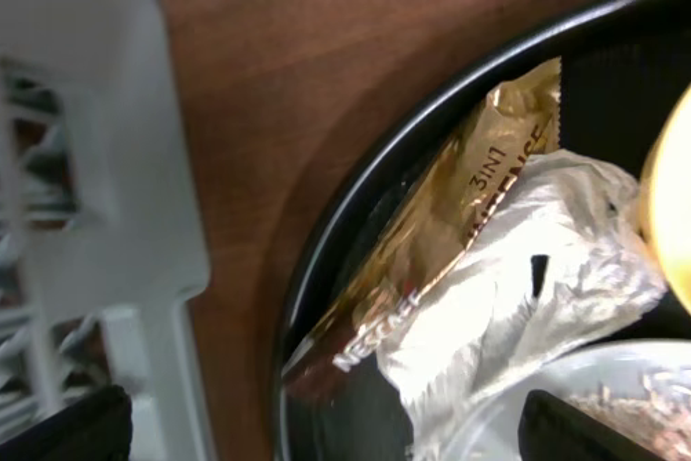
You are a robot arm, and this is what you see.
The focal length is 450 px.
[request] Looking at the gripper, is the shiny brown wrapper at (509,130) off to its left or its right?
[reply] Right.
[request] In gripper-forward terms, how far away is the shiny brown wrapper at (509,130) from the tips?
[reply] 10.3 centimetres.
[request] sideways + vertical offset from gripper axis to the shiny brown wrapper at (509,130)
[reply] 7.1 centimetres to the right, then 4.1 centimetres up.
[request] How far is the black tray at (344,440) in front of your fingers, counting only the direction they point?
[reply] 9.5 centimetres.
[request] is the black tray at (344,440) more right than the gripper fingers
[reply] Yes.
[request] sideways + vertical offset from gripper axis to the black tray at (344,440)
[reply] 1.0 centimetres to the right, then 11.4 centimetres down.
